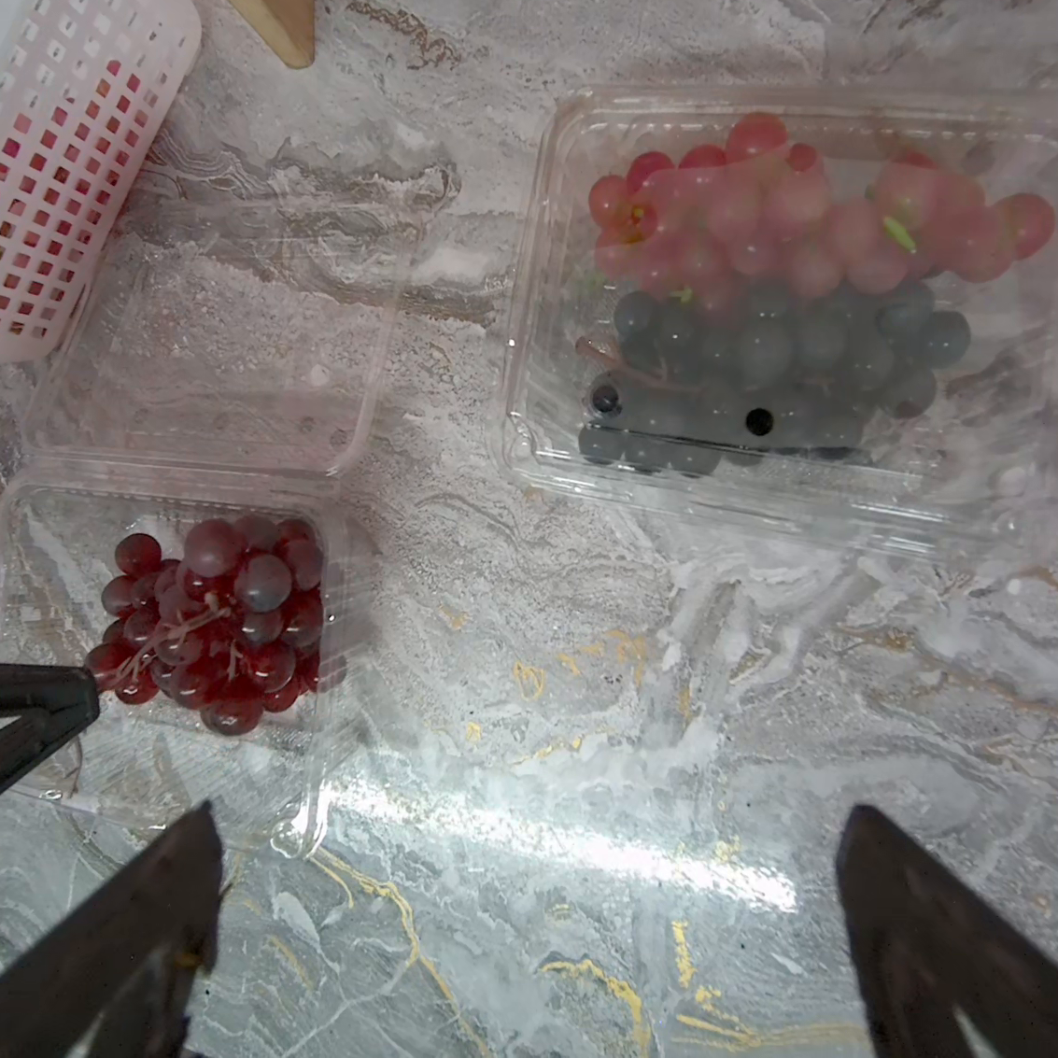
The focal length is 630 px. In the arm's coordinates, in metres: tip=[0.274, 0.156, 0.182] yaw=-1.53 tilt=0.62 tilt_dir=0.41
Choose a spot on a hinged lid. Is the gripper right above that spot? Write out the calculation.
Hinged lid: pixel (204, 354)
Going straight down, the gripper lands at: (624, 664)
Offset right in the image ~ -0.213 m
Offset up in the image ~ 0.137 m
Image right, in the arm's axes = (cos(yaw), sin(yaw)) = (cos(-1.53), sin(-1.53)) = (0.041, -0.999)
Image up, in the arm's axes = (-sin(yaw), cos(yaw)) = (0.999, 0.041)
Move = offset right * image right + offset up * image up = -0.213 * (0.041, -0.999) + 0.137 * (0.999, 0.041) = (0.128, 0.218) m
Goal = tip + move = (0.274, 0.156) + (0.128, 0.218) = (0.402, 0.374) m
Distance to move = sqrt(0.128**2 + 0.218**2) = 0.253 m
Lined up (within 0.02 m)? 0.253 >= 0.02, so no
